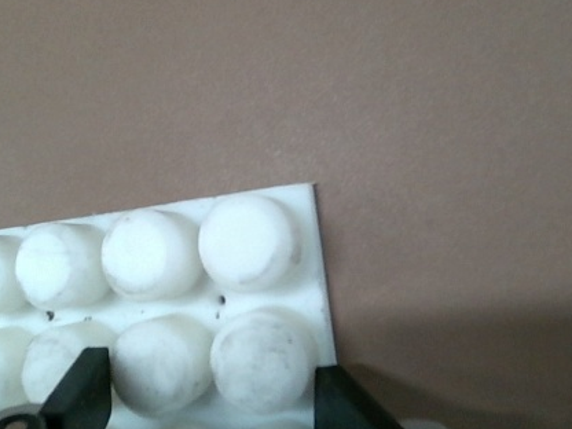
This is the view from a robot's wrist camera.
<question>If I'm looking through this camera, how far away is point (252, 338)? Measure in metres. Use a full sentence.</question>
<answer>Looking through the camera, point (252, 338) is about 0.145 m away.</answer>
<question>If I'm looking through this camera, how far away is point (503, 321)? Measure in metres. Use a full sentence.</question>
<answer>Looking through the camera, point (503, 321) is about 0.146 m away.</answer>
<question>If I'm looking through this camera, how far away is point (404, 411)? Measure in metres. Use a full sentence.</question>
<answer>Looking through the camera, point (404, 411) is about 0.153 m away.</answer>
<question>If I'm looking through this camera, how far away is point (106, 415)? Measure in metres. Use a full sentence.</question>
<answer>Looking through the camera, point (106, 415) is about 0.150 m away.</answer>
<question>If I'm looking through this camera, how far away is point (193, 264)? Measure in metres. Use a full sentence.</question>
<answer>Looking through the camera, point (193, 264) is about 0.155 m away.</answer>
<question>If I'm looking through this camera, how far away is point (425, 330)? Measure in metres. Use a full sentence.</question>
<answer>Looking through the camera, point (425, 330) is about 0.152 m away.</answer>
